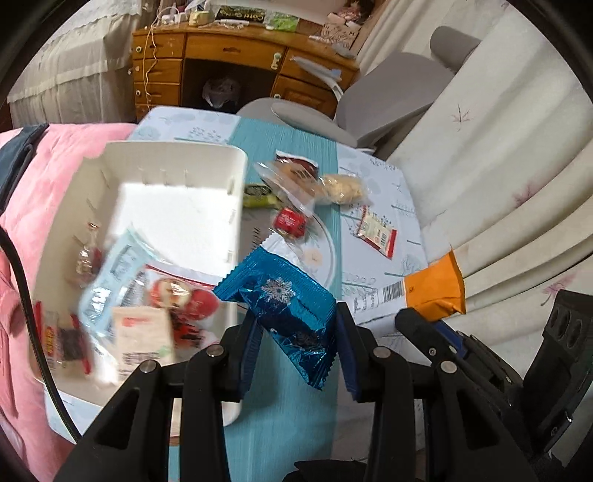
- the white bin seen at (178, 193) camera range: 30.7 centimeters
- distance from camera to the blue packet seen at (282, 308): 10.7 centimeters
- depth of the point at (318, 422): 24.0 centimeters
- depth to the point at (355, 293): 33.9 centimeters
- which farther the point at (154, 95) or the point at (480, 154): the point at (154, 95)
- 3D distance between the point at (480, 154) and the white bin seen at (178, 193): 56.1 centimeters
